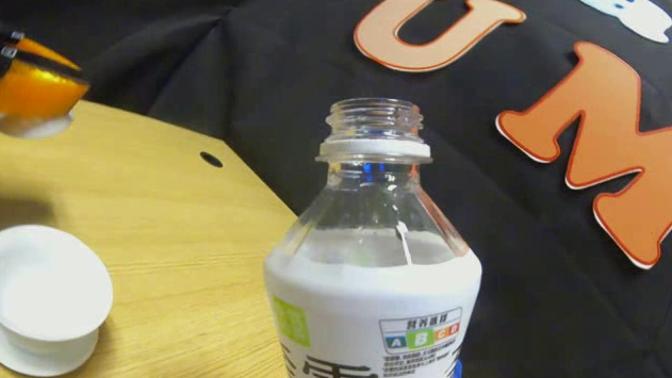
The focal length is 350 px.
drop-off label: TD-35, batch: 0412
Do you think the spot at (145, 366) or the spot at (524, 232) is closer to the camera?
Answer: the spot at (145, 366)
Work out which of the spot at (197, 105) and the spot at (472, 332) is closer to the camera.
Answer: the spot at (472, 332)
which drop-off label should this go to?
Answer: It should go to TD-35.
How far into the scene is the wooden table @ (159, 308), counting from the camera in m?
Answer: 0.261 m
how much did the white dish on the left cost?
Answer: Can't tell the price of the white dish from a photo.
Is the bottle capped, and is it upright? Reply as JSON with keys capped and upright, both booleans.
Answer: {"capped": false, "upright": true}
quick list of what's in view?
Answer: Plastic bottle, white round dish, wooden table, orange letters, black cloth, orange object at left edge
